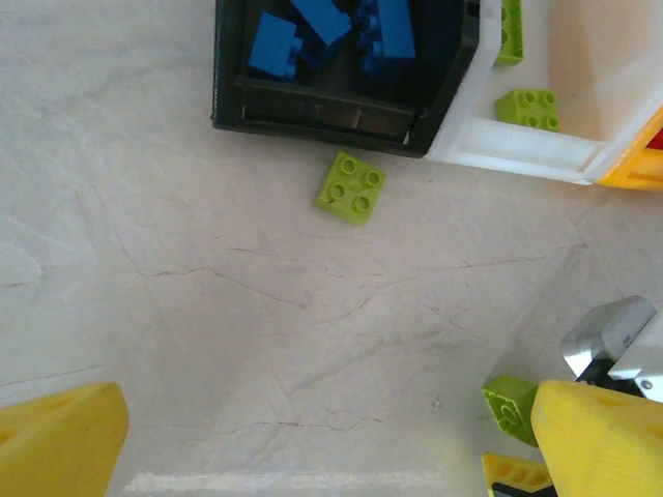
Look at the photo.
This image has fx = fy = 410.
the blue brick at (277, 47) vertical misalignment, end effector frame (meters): up by 0.075
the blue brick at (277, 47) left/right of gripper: left
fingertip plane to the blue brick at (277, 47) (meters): 0.169
